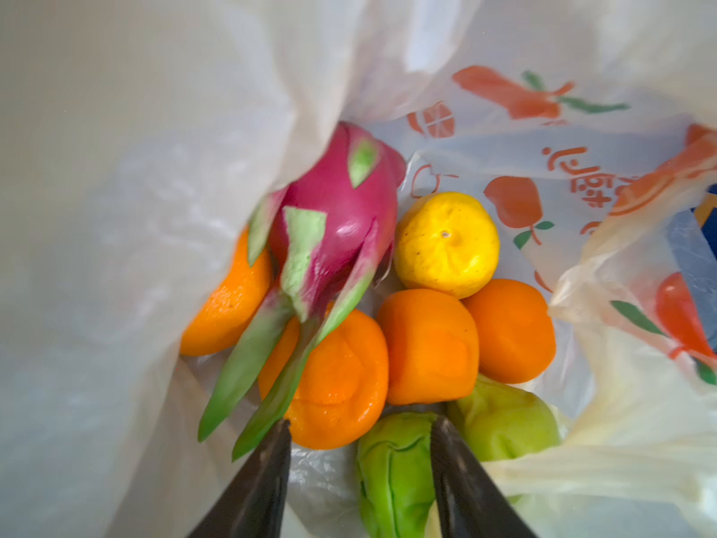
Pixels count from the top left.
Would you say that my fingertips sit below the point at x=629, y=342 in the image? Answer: yes
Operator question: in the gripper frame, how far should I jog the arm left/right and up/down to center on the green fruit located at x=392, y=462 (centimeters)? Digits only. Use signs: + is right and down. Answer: (1.7, 7.0)
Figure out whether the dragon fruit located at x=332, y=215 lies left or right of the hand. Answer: left
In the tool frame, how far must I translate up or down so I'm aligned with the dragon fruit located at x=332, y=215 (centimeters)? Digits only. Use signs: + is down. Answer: -4.1
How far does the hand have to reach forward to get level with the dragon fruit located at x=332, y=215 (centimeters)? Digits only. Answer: 8.2
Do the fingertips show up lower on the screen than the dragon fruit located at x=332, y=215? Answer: yes
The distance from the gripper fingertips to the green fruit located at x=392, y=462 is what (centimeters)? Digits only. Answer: 8.0
